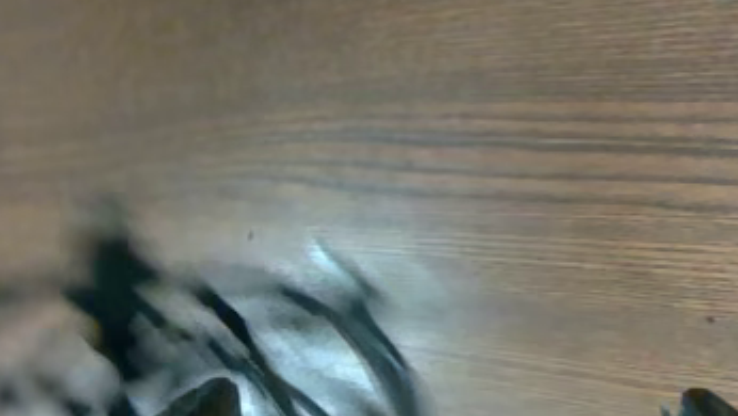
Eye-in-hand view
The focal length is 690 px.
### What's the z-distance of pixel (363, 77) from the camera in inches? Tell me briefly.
11.2 inches, roughly.

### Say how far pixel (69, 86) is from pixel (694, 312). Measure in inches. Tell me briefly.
Somewhere around 13.2 inches.

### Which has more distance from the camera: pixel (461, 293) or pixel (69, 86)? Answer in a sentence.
It's pixel (69, 86).

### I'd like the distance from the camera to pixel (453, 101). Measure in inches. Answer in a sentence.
The camera is 10.4 inches from pixel (453, 101).

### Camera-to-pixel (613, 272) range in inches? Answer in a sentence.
It's 9.6 inches away.

